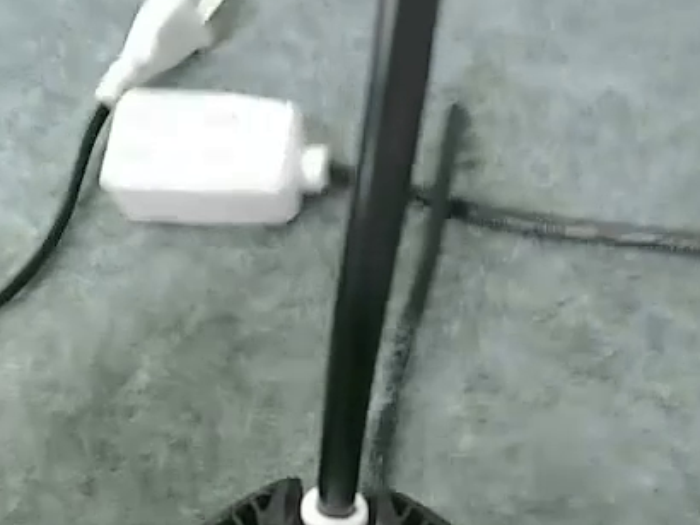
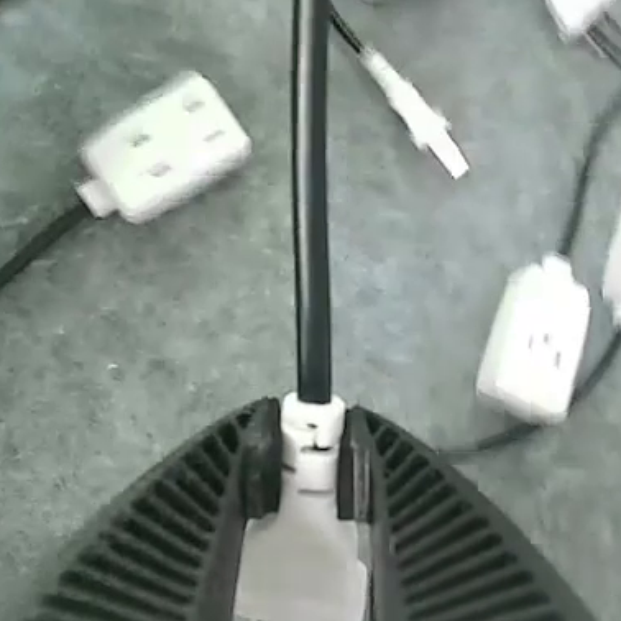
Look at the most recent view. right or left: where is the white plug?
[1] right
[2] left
2
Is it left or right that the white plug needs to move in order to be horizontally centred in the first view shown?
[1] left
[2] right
2
